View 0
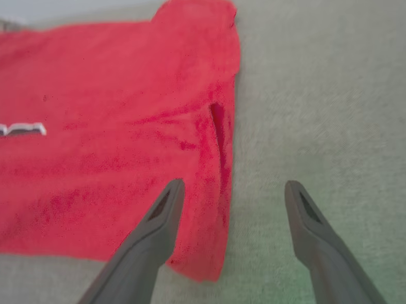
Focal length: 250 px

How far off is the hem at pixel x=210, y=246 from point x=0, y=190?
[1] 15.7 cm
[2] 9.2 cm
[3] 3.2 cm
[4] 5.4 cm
[1] 15.7 cm
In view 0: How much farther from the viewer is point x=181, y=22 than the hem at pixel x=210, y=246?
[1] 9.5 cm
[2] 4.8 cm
[1] 9.5 cm
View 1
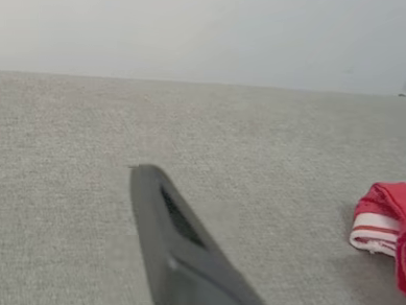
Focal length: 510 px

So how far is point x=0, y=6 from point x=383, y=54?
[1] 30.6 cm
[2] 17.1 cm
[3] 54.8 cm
[3] 54.8 cm
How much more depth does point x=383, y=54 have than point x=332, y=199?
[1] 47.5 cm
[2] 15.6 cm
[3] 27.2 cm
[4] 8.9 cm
[1] 47.5 cm
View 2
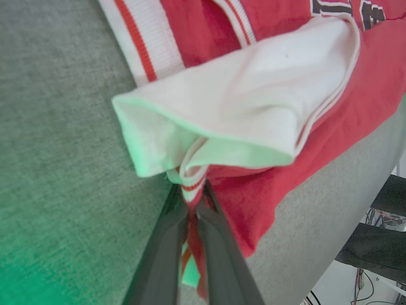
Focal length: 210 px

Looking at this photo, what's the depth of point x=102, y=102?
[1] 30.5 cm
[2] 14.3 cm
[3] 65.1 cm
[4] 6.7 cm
[4] 6.7 cm
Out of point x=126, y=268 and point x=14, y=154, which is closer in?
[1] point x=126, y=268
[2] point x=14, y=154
[2] point x=14, y=154
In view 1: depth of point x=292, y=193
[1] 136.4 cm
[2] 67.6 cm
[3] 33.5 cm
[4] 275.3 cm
[3] 33.5 cm
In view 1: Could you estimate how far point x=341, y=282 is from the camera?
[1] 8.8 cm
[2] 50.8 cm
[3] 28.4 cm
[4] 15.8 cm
[3] 28.4 cm
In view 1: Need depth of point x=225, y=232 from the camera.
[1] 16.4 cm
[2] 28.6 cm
[2] 28.6 cm
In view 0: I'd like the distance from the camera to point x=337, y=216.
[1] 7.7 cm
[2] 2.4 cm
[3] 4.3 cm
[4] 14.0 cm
[4] 14.0 cm
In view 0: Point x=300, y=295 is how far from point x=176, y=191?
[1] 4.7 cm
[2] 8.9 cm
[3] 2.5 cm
[2] 8.9 cm
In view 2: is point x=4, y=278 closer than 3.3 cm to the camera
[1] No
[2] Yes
[1] No
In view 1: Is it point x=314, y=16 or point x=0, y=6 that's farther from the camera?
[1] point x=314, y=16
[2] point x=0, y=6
[1] point x=314, y=16
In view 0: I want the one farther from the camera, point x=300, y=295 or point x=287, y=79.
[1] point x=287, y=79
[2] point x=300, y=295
[1] point x=287, y=79
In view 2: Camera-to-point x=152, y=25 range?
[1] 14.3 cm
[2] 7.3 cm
[2] 7.3 cm
